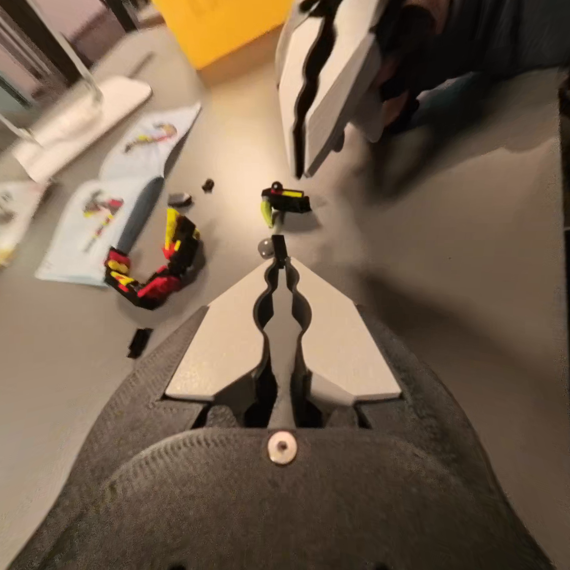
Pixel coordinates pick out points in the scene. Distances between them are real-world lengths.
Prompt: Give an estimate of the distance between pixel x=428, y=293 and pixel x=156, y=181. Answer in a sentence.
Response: Between pixel x=428, y=293 and pixel x=156, y=181, the distance is 28.3 cm.

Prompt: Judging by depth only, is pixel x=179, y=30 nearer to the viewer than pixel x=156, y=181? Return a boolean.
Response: False

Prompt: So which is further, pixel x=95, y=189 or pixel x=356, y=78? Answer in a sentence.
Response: Between pixel x=95, y=189 and pixel x=356, y=78, the object deeper in the scene is pixel x=95, y=189.

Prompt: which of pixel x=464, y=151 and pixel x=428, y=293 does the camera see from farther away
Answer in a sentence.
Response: When pixel x=464, y=151 and pixel x=428, y=293 are compared by camera distance, the farther is pixel x=464, y=151.

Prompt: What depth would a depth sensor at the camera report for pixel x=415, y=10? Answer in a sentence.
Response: The estimated depth of pixel x=415, y=10 from the camera is 12.1 cm.

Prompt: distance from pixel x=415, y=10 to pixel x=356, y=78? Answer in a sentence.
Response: From pixel x=415, y=10 to pixel x=356, y=78 it is 5.1 cm.

